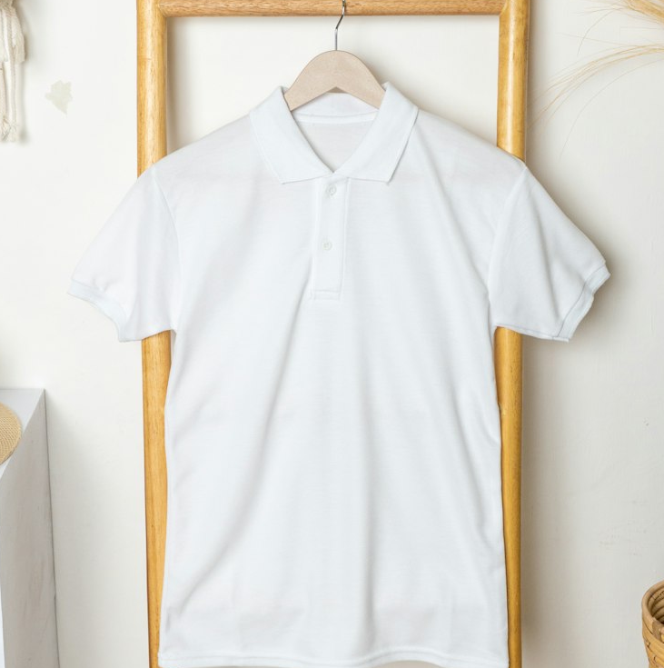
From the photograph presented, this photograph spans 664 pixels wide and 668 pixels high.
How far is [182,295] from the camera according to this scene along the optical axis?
123 centimetres

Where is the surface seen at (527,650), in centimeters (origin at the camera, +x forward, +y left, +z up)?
(152, -28, -45)

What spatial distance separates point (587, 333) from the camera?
1409mm

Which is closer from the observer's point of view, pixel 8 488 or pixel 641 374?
pixel 8 488

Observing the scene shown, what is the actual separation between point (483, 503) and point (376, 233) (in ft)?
1.12

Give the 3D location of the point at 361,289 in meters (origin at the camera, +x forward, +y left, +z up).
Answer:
(1.21, -0.03, 0.05)

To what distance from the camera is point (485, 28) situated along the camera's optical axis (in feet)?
4.25

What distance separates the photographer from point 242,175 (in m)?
1.20

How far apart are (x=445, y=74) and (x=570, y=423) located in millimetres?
487

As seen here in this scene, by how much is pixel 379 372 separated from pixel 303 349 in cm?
9

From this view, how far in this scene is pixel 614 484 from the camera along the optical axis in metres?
1.46

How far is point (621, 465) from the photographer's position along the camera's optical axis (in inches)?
57.4

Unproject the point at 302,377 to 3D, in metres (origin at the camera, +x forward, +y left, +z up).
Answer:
(1.23, 0.03, -0.05)

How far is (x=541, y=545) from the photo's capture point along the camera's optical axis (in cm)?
148

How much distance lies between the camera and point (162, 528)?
1.32 meters

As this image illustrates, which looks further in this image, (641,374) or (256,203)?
(641,374)

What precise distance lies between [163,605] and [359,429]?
315 millimetres

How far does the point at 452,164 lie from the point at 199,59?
34 cm

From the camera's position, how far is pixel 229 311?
123cm

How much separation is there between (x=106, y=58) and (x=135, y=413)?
44 centimetres
